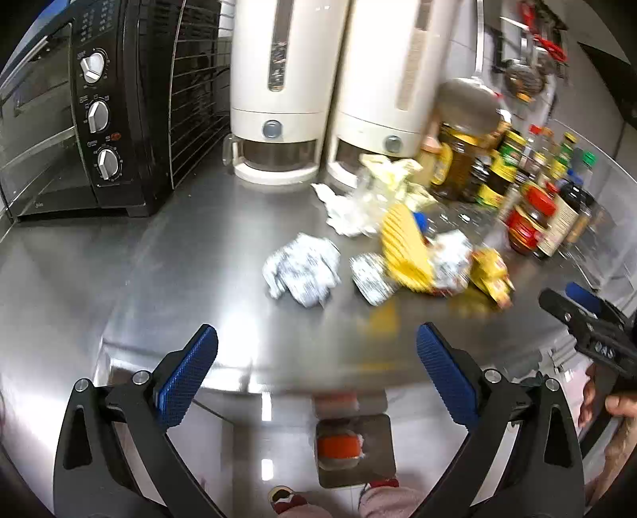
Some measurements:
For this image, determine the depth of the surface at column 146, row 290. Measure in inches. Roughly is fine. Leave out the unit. 8
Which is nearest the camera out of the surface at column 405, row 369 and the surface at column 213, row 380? surface at column 213, row 380
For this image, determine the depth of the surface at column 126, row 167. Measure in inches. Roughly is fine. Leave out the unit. 8
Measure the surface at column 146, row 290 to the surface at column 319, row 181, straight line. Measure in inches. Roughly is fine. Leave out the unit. 12
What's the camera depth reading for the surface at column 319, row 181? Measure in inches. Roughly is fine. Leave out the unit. 15
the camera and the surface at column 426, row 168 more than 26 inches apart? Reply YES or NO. NO
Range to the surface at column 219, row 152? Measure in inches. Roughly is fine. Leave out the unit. 17
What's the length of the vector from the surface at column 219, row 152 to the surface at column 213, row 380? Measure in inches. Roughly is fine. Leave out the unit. 17
